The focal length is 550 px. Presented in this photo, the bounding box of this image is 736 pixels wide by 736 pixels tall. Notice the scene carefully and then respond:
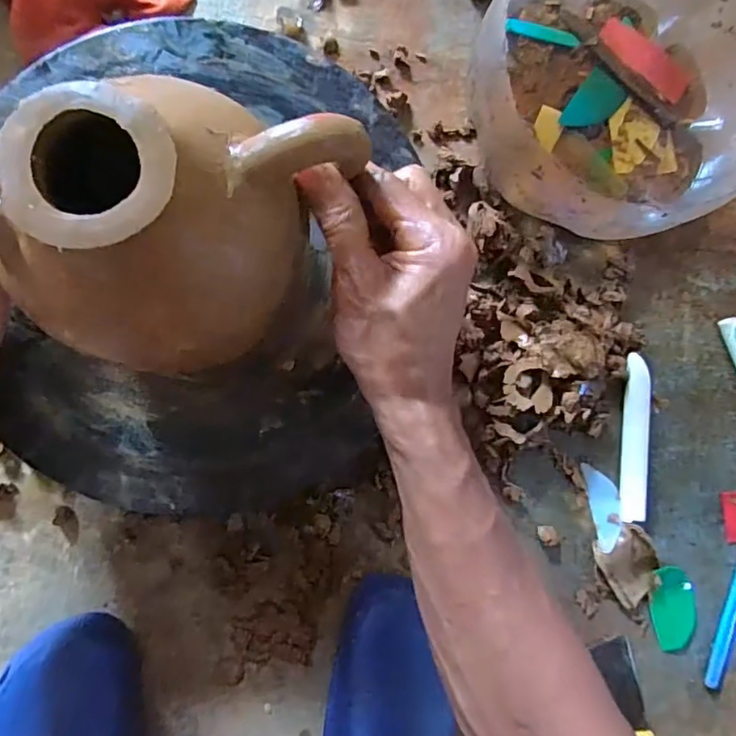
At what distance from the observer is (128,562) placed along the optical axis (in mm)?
466

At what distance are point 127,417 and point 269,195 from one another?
209 millimetres

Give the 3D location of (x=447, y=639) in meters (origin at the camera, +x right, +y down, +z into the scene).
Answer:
(0.043, 0.144, 0.309)

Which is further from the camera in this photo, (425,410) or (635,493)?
(635,493)

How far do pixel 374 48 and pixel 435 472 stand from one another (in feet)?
1.28

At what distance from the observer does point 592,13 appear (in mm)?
470

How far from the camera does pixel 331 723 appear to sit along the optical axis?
1.498 ft

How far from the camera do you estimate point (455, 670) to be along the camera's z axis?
31.0 centimetres

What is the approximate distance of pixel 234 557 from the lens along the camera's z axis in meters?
0.47

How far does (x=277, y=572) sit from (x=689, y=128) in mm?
530

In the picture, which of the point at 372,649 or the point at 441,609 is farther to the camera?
the point at 372,649

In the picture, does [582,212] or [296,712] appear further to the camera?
[296,712]

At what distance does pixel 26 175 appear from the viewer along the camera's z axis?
0.19 m

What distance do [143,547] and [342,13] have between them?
19.14 inches

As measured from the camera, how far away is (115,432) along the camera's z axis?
1.235 ft

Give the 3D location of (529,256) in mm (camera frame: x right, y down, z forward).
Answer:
(143, -99, 478)

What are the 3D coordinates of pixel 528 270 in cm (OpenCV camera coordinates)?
(14.2, -8.7, 47.5)

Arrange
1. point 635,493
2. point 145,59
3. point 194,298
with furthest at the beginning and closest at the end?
point 635,493
point 145,59
point 194,298

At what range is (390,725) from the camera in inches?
17.60

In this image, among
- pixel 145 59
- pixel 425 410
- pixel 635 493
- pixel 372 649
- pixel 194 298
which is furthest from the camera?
pixel 635 493

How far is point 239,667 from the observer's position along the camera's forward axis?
0.48m

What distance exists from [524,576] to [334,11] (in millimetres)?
473

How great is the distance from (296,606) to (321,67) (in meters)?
0.42
